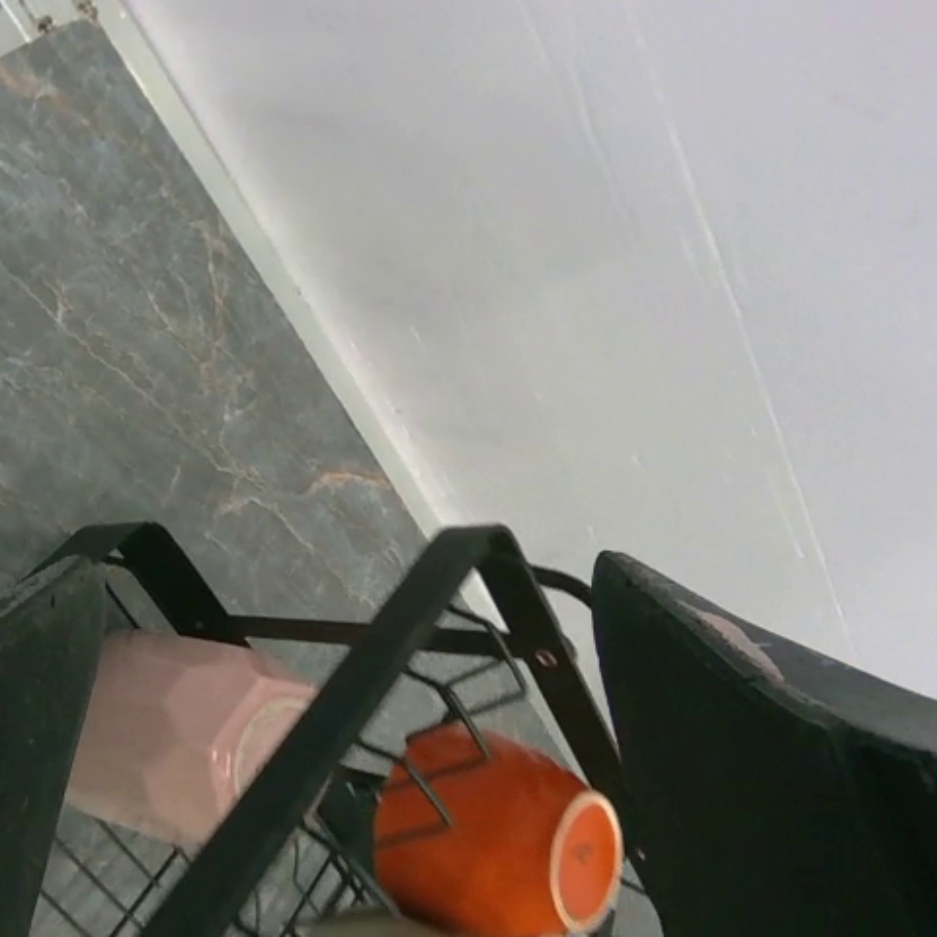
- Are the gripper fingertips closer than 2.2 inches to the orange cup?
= No.
